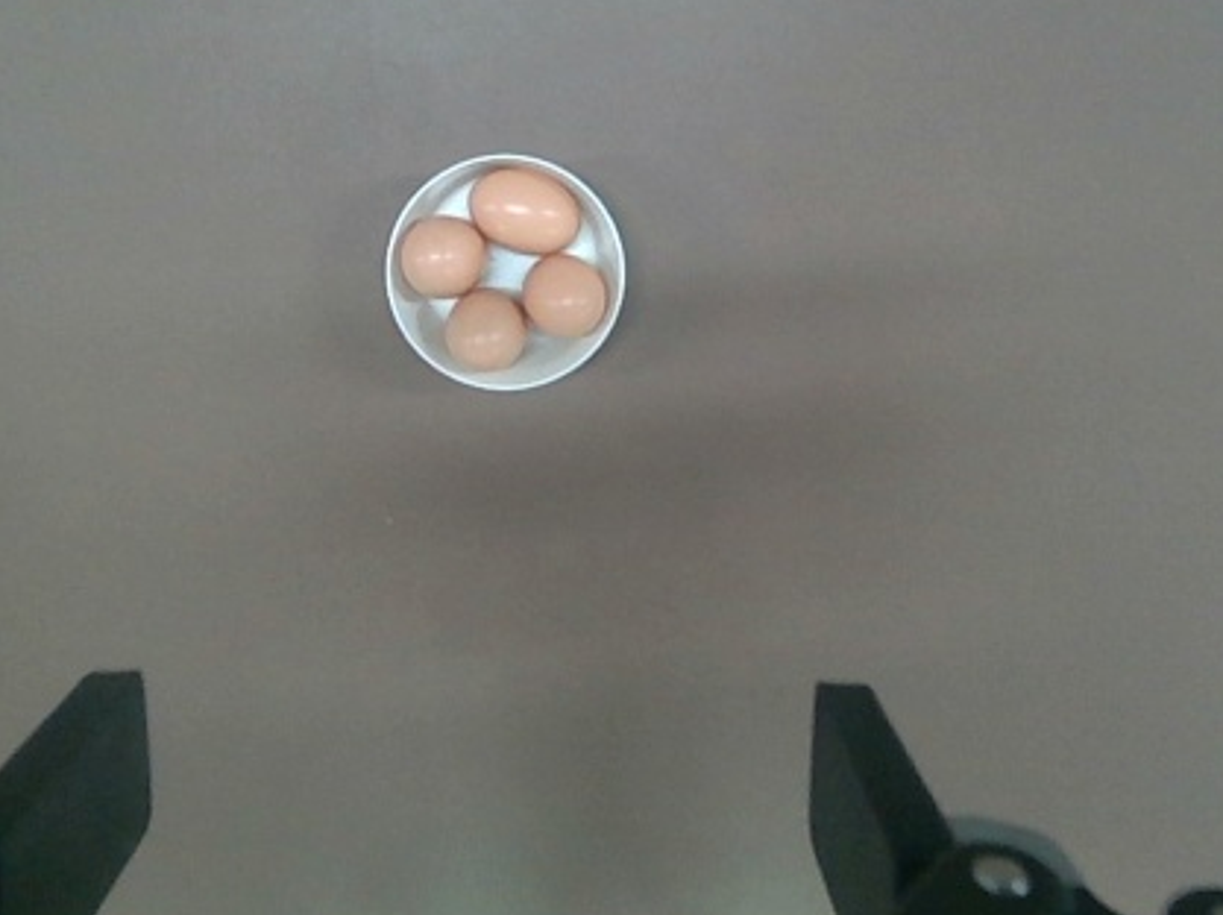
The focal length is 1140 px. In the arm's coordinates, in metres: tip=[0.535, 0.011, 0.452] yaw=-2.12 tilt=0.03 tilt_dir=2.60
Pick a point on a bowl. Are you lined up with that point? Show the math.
Bowl: pixel (546, 356)
Where the gripper would land: (534, 291)
Gap right in the picture: about 0.005 m
Gap up in the picture: about -0.035 m
Picture right, in the arm's axes = (cos(yaw), sin(yaw)) = (cos(-2.12), sin(-2.12)) = (-0.522, -0.853)
Picture up, in the arm's axes = (-sin(yaw), cos(yaw)) = (0.853, -0.522)
Move = gap right * picture right + gap up * picture up = 0.005 * (-0.522, -0.853) + (-0.035) * (0.853, -0.522) = (-0.032, 0.014) m
Target = tip + move = (0.535, 0.011) + (-0.032, 0.014) = (0.503, 0.025) m
Length of the move = sqrt((-0.032)^2 + 0.014^2) = 0.035 m
Lined up (within 0.02 m)? 0.035 >= 0.02, so no
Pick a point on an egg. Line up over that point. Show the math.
Egg: pixel (520, 203)
Where the gripper would land: (534, 291)
Gap right in the picture: about -0.006 m
Gap up in the picture: about 0.043 m
Picture right, in the arm's axes = (cos(yaw), sin(yaw)) = (cos(-2.12), sin(-2.12)) = (-0.522, -0.853)
Picture up, in the arm's axes = (-sin(yaw), cos(yaw)) = (0.853, -0.522)
Move = gap right * picture right + gap up * picture up = -0.006 * (-0.522, -0.853) + 0.043 * (0.853, -0.522) = (0.040, -0.017) m
Target = tip + move = (0.535, 0.011) + (0.040, -0.017) = (0.575, -0.006) m
Length of the move = sqrt(0.040^2 + (-0.017)^2) = 0.043 m
Already lined up (within 0.02 m)? 0.043 >= 0.02, so no
